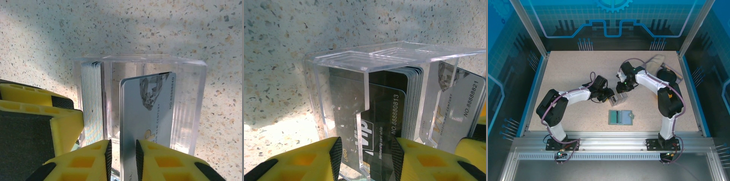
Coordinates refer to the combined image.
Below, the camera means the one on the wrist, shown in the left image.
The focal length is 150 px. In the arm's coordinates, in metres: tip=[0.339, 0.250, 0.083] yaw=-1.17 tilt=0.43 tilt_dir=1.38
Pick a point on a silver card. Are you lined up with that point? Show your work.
Silver card: at (149, 113)
Where the gripper would land: (123, 146)
Gap right in the picture ≈ 0.011 m
Gap up in the picture ≈ 0.016 m
Picture right, in the arm's axes = (cos(yaw), sin(yaw)) = (cos(-1.17), sin(-1.17)) = (0.390, -0.921)
Picture up, in the arm's axes = (-sin(yaw), cos(yaw)) = (0.921, 0.390)
Move = gap right × picture right + gap up × picture up = 0.011 × (0.390, -0.921) + 0.016 × (0.921, 0.390) = (0.019, -0.004) m
New position = tip + move = (0.339, 0.250) + (0.019, -0.004) = (0.358, 0.246) m
Distance to move = √(0.019² + (-0.004)²) = 0.019 m
Lined up (within 0.02 m)? 0.019 < 0.02, so yes
